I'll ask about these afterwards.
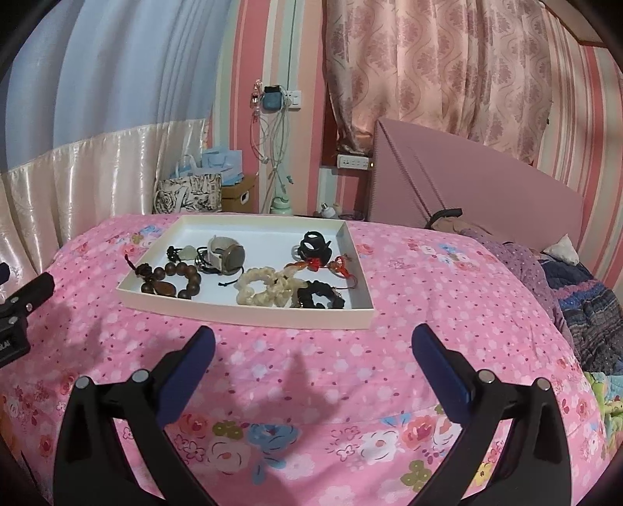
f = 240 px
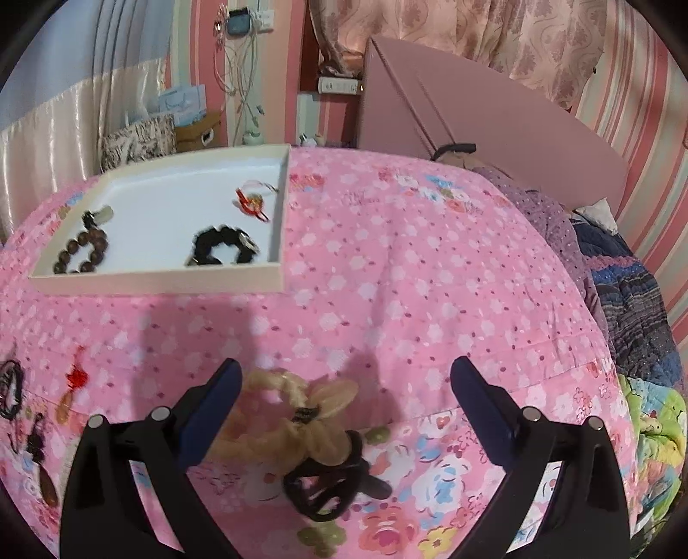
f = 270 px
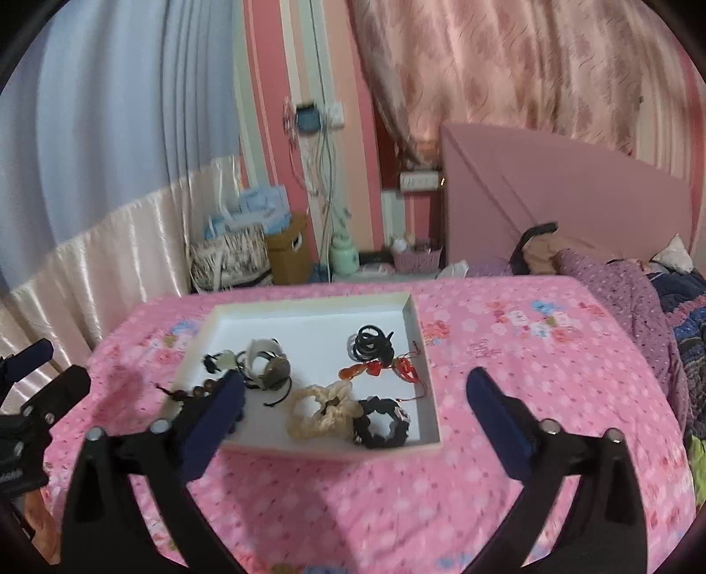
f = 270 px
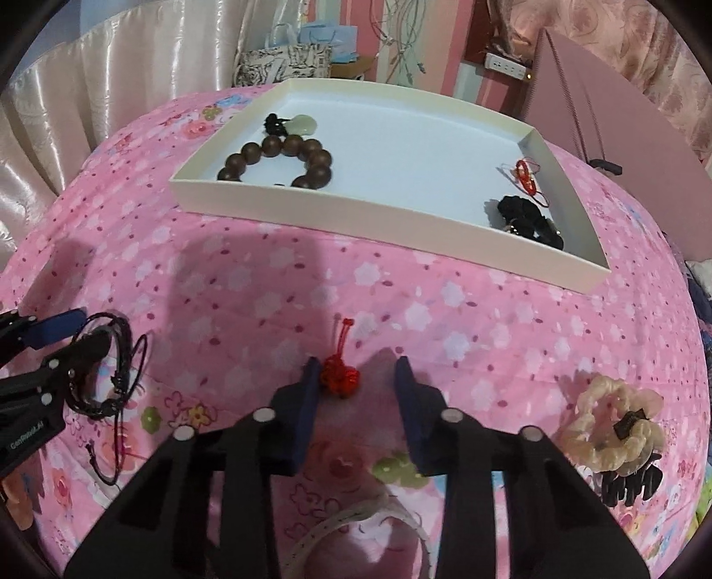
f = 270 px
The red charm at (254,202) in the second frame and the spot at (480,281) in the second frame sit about 25.6 cm from each other.
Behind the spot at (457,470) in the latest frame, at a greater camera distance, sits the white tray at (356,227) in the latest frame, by 11.0 cm.
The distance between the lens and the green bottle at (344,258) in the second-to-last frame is 107.2 cm.
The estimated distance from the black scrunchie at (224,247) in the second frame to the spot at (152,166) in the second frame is 24.4 cm.
